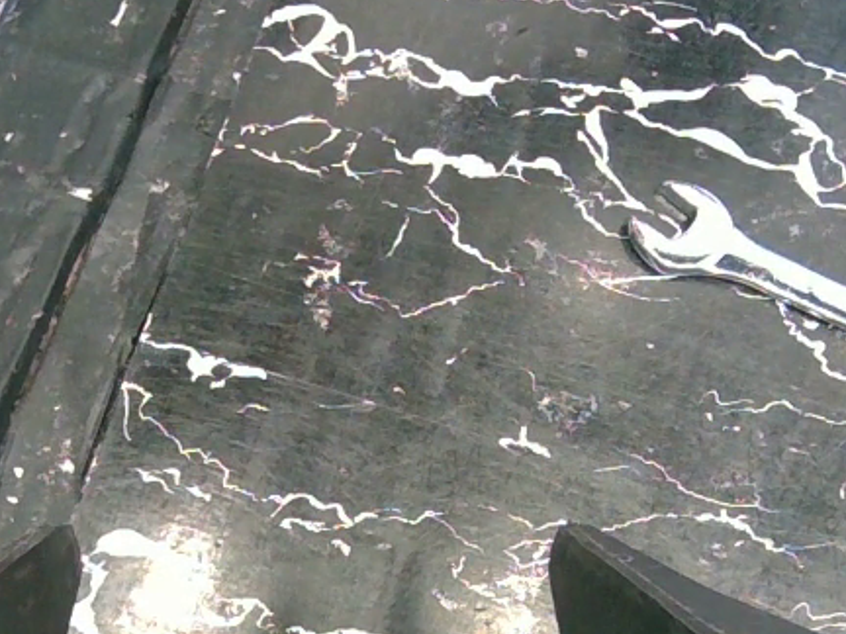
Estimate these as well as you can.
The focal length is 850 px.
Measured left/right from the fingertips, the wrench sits 13.5 cm to the right.
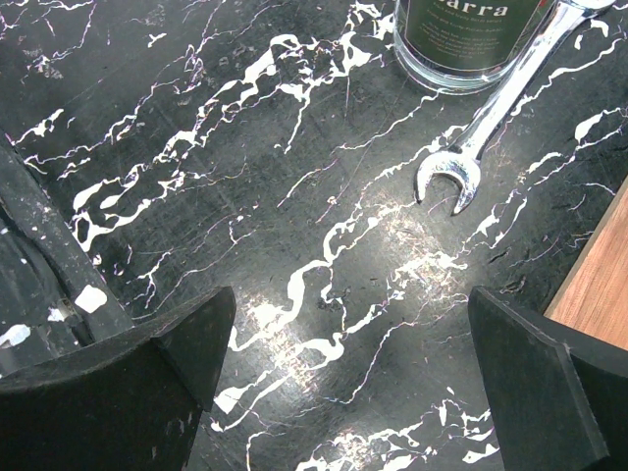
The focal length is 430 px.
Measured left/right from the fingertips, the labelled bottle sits 6.3 cm to the right.
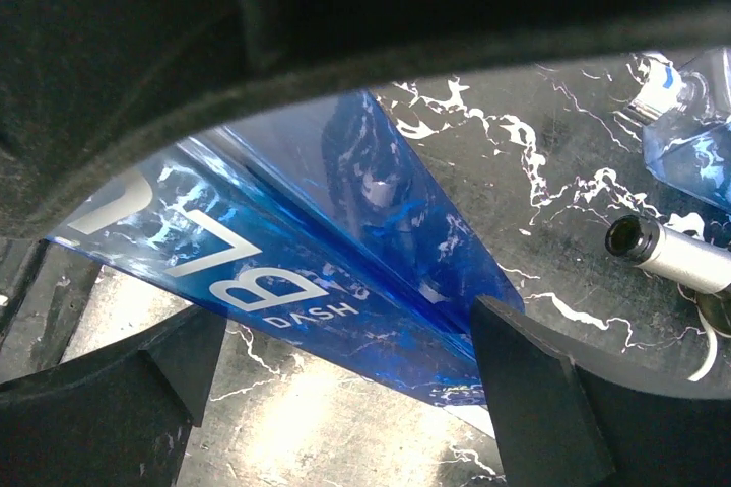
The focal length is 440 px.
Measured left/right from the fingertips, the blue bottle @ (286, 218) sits 1.1 cm to the left.
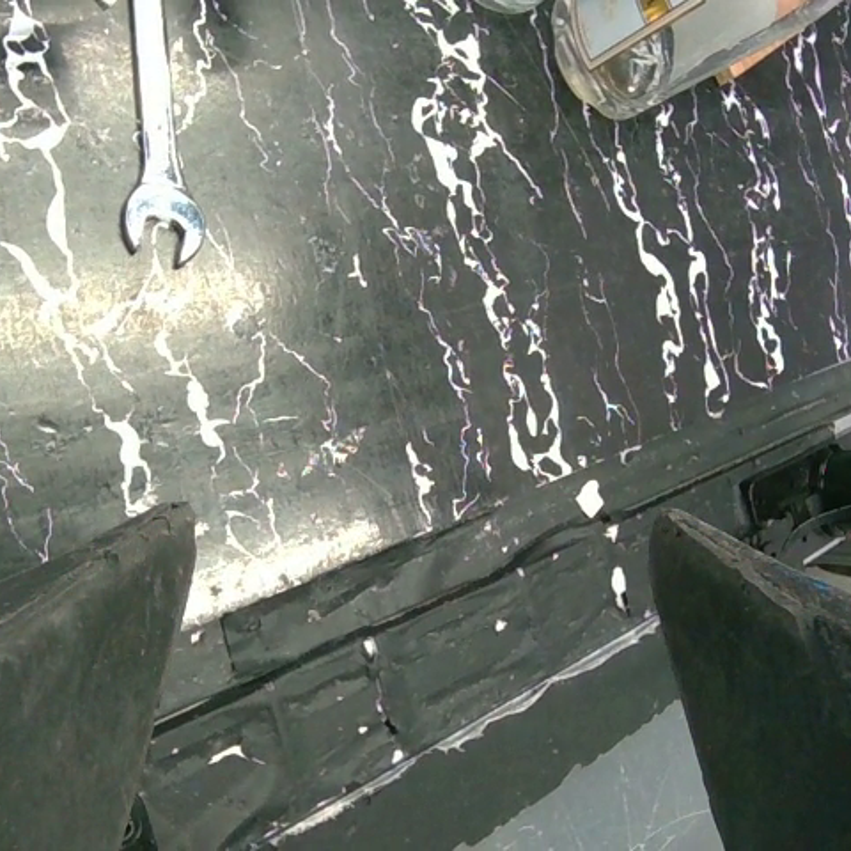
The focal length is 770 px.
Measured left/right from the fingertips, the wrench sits 11.0 cm to the left.
